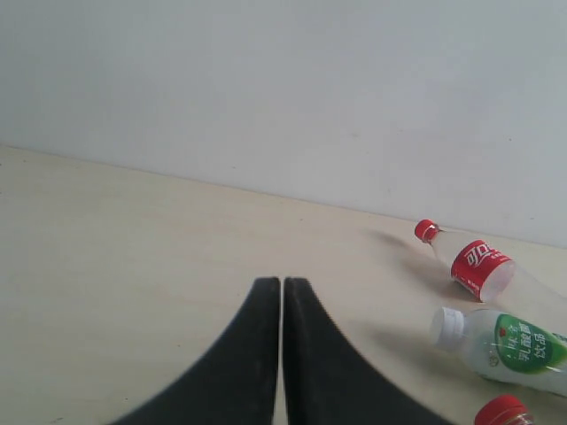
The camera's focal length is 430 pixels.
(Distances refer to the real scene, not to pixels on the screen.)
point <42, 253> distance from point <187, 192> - 0.232 m.
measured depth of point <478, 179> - 0.700 m.
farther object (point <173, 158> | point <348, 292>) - Point <173, 158>.
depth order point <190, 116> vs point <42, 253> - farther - Point <190, 116>.
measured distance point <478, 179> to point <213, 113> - 0.430 m.
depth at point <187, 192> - 0.655 m.
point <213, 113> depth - 0.640 m.
